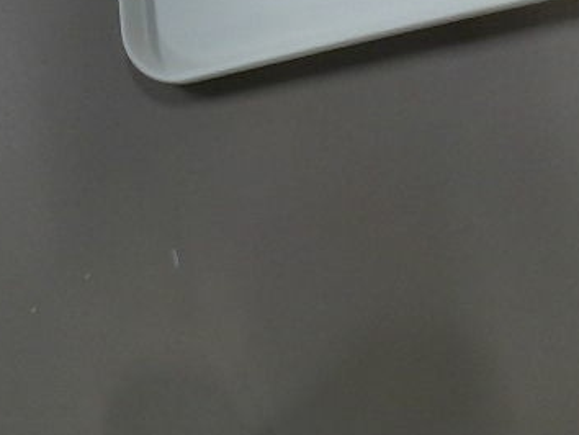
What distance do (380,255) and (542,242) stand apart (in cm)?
7.1

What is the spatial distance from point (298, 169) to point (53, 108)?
14.8 centimetres

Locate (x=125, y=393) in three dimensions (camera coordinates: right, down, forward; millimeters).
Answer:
(-84, 90, 382)

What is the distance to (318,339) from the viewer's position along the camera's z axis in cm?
35.6

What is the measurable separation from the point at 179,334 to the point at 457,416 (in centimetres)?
14.0

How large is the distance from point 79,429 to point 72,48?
207mm

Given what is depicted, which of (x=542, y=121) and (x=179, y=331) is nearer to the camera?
(x=542, y=121)

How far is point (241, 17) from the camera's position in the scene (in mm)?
391

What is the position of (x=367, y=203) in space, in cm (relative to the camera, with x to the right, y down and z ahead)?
(3.7, -0.6, 35.9)

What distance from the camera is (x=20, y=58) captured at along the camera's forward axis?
1.412 feet

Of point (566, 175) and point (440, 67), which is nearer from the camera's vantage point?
point (566, 175)

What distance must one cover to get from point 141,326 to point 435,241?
0.506ft

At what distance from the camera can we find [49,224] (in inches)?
16.11

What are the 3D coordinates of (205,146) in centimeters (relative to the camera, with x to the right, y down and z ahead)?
(-4.3, -3.6, 38.9)

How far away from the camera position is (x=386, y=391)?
1.126ft

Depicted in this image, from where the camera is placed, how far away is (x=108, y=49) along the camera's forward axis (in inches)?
16.29

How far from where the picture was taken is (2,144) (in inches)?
16.75

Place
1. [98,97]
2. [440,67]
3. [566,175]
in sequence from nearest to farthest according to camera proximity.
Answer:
1. [566,175]
2. [440,67]
3. [98,97]

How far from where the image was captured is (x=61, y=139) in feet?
1.360

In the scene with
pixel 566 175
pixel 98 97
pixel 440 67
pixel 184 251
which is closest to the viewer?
pixel 566 175

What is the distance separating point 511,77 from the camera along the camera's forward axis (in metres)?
0.348

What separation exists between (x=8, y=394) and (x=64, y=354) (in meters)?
0.041

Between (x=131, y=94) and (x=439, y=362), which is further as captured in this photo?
(x=131, y=94)
